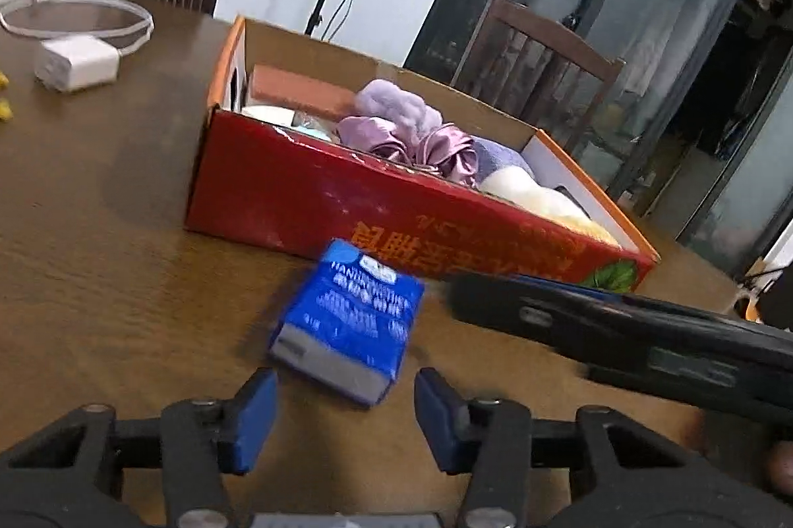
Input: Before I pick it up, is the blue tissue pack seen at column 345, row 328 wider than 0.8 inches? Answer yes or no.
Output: yes
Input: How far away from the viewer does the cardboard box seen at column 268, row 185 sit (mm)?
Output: 235 millimetres
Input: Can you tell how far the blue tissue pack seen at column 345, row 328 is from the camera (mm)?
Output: 202 millimetres
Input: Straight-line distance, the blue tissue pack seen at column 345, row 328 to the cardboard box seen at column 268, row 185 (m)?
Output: 0.081 metres
